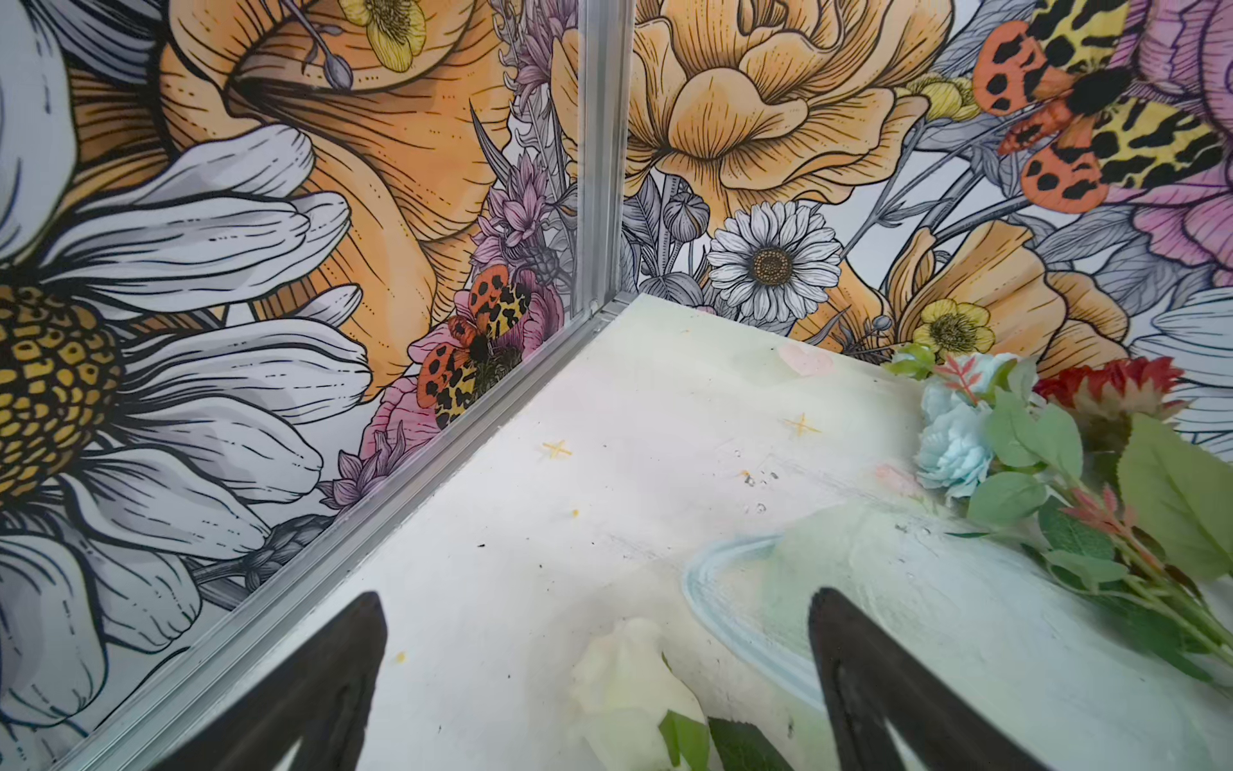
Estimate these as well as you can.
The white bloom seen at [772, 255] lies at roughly 16 in from the camera.
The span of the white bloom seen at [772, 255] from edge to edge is 5 in.
